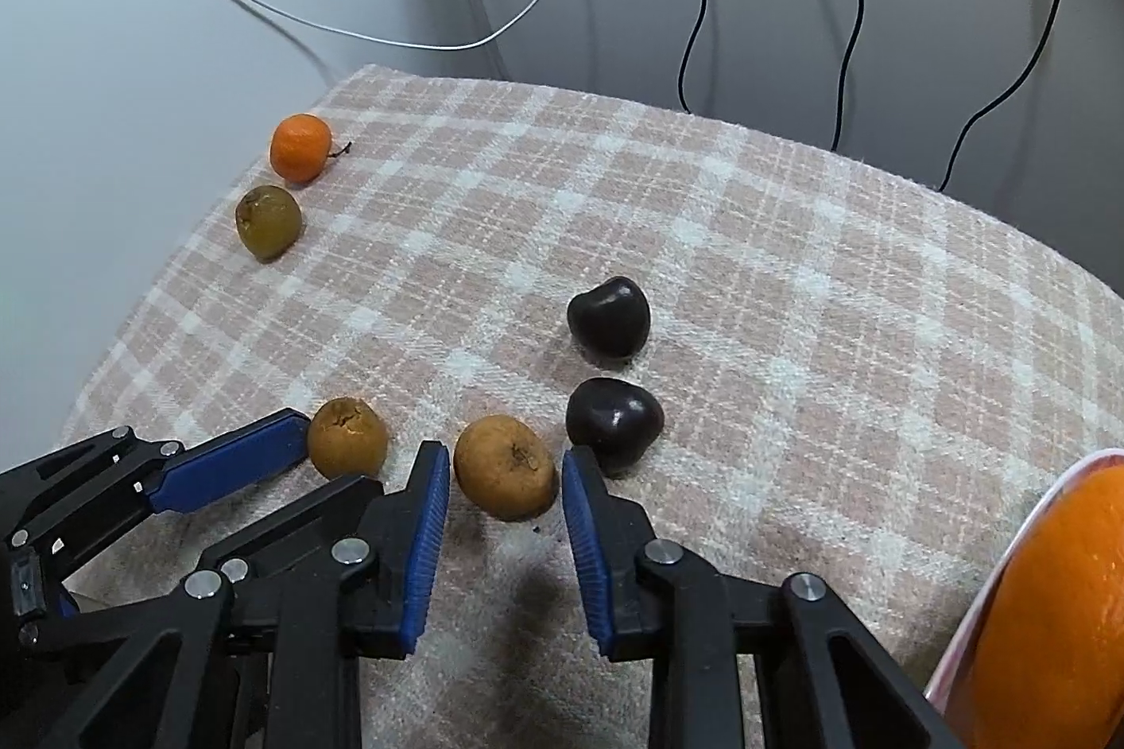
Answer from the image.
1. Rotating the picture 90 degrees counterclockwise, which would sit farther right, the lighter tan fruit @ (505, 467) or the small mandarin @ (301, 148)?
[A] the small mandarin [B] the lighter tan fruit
[B] the lighter tan fruit
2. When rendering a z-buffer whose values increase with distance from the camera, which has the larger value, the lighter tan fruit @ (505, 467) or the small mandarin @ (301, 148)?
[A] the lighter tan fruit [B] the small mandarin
[B] the small mandarin
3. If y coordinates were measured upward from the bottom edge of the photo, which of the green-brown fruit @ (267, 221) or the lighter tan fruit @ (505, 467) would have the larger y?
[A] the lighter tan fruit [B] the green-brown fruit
[B] the green-brown fruit
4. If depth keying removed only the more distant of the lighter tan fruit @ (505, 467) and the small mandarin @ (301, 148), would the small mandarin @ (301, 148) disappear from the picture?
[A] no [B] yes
[B] yes
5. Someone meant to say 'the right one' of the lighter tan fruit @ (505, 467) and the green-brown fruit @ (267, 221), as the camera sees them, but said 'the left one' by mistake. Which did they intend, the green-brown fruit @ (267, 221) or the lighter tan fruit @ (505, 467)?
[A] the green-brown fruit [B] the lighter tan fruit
[B] the lighter tan fruit
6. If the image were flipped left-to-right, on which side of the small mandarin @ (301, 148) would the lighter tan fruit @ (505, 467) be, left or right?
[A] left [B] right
[A] left
